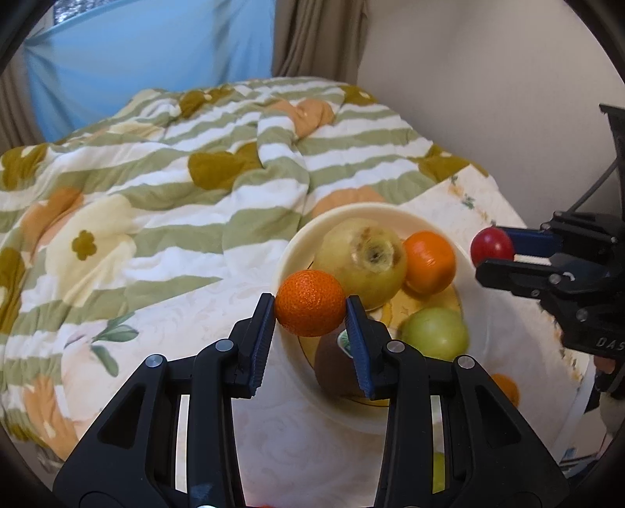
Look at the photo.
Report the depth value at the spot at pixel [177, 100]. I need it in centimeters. 70.2 cm
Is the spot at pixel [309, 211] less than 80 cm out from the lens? yes
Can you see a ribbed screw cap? no
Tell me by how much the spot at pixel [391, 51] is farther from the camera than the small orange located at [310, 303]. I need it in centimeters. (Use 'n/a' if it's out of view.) 71.5 cm
